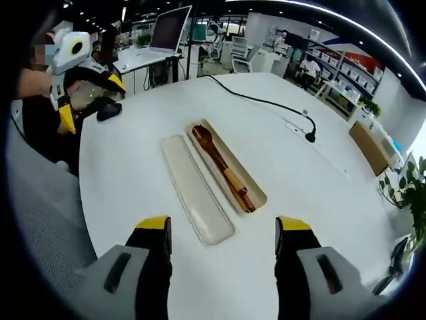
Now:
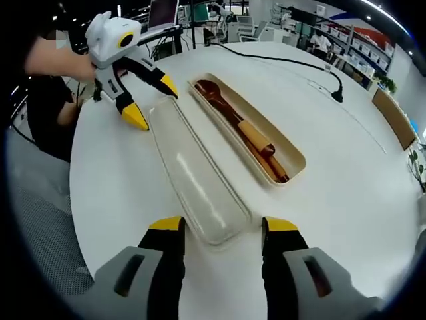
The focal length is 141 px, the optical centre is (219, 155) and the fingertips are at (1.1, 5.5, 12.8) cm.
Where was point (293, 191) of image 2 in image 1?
[258, 218]
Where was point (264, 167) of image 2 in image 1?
[239, 201]
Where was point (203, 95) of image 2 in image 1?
[198, 140]
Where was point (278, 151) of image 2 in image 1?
[250, 191]
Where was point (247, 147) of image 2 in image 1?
[229, 188]
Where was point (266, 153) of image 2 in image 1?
[242, 192]
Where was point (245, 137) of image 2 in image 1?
[228, 180]
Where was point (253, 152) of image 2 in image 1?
[232, 191]
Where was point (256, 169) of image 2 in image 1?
[233, 202]
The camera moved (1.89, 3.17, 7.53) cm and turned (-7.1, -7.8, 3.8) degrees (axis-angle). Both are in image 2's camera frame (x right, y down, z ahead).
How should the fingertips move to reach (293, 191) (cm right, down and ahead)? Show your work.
Same point in image 1: (258, 218)
Lens distortion: too large to triangulate
Depth ≈ 13.4 cm
Right of the camera ≈ 8.0 cm
Down from the camera ≈ 3.9 cm
Offset = (right, down, depth) - fingertips = (8.0, 3.9, 13.4) - (1.1, 5.5, 12.8) = (6.9, -1.6, 0.6) cm
Would closing now pinch that exact spot? no
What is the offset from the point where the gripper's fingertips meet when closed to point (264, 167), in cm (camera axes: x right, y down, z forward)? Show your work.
Same point in image 1: (239, 201)
Lens distortion: too large to triangulate
Depth ≈ 13.8 cm
Right of the camera = (x - centre x) · depth / focal length = (264 - 219) · 13.8 / 141 = 4.4 cm
Down from the camera = (y - centre y) · depth / focal length = (167 - 155) · 13.8 / 141 = 1.2 cm
Offset = (right, down, depth) - fingertips = (4.4, 1.2, 13.8) - (1.1, 5.5, 12.8) = (3.3, -4.3, 1.0) cm
Would closing now pinch that exact spot? no
